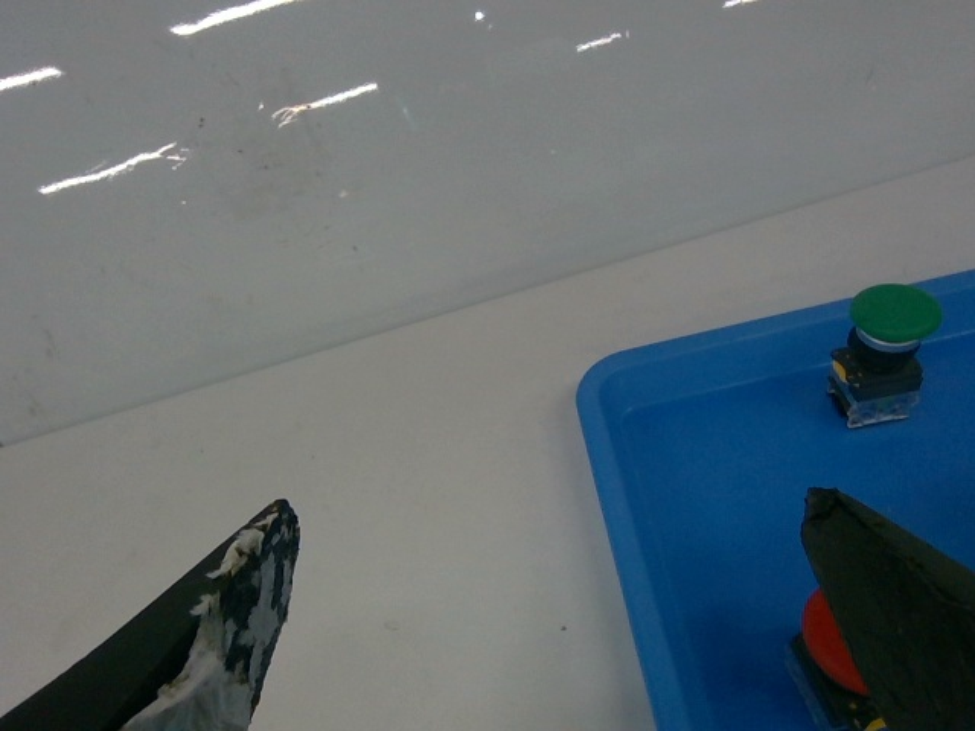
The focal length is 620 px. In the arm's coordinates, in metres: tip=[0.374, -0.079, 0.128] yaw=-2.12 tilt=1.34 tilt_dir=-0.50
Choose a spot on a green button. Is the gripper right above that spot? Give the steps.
Green button: pixel (895, 312)
Going straight down, the gripper lands: below the picture
Error right in the picture ≈ 0.154 m
Error up in the picture ≈ 0.174 m
Picture right, in the arm's axes = (cos(yaw), sin(yaw)) = (cos(-2.12), sin(-2.12)) = (-0.522, -0.853)
Picture up, in the arm's axes = (-sin(yaw), cos(yaw)) = (0.853, -0.522)
Move = error right × picture right + error up × picture up = 0.154 × (-0.522, -0.853) + 0.174 × (0.853, -0.522) = (0.068, -0.222) m
Goal = tip + move = (0.374, -0.079) + (0.068, -0.222) = (0.442, -0.301) m
Distance to move = √(0.068² + (-0.222)²) = 0.232 m
Lined up (within 0.02 m)? 0.232 ≥ 0.02, so no
